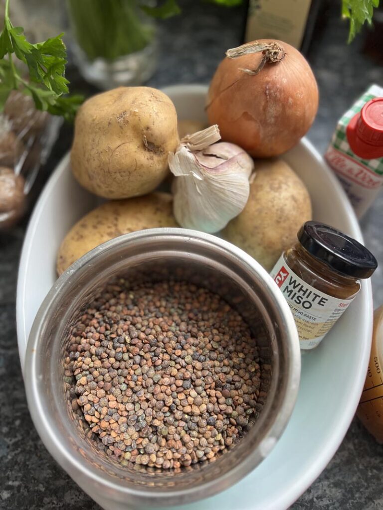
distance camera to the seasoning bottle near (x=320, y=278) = 40.7 centimeters
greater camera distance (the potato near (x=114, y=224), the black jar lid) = the potato
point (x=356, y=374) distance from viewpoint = 41.3 centimeters
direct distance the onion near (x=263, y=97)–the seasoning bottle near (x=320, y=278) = 12.6 centimeters
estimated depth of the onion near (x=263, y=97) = 42.4 centimeters
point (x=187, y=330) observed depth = 44.6 centimeters
